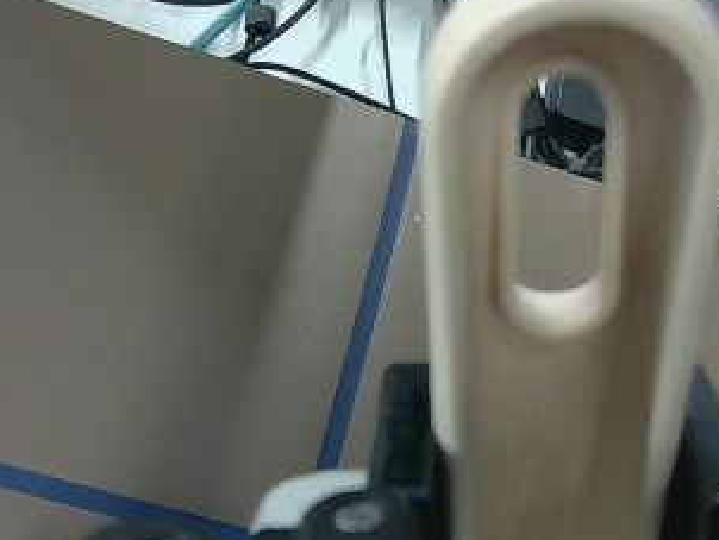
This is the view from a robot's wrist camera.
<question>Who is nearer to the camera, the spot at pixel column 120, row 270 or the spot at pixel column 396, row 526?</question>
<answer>The spot at pixel column 396, row 526.</answer>
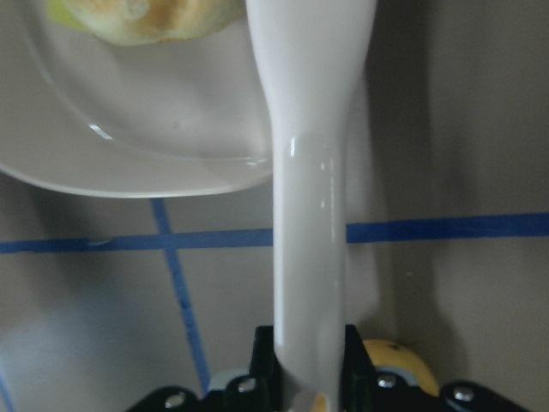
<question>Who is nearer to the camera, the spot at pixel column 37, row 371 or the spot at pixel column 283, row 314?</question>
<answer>The spot at pixel column 283, row 314.</answer>
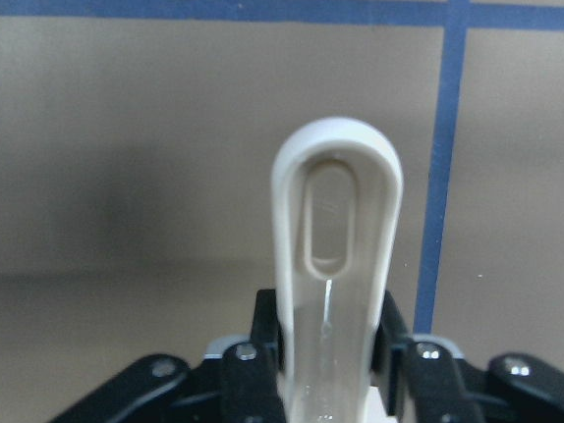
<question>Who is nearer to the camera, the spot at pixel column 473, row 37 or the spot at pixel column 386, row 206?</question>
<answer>The spot at pixel column 386, row 206.</answer>
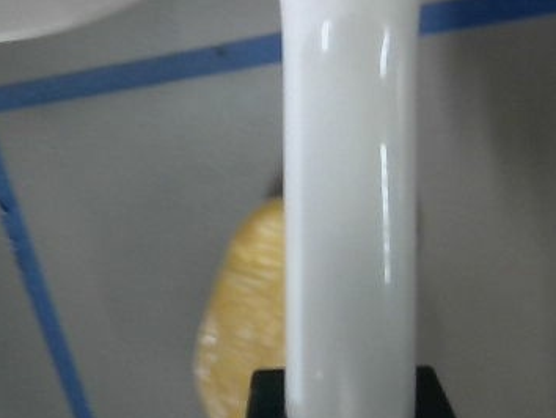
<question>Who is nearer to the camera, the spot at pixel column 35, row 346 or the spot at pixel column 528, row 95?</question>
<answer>The spot at pixel column 528, row 95.</answer>
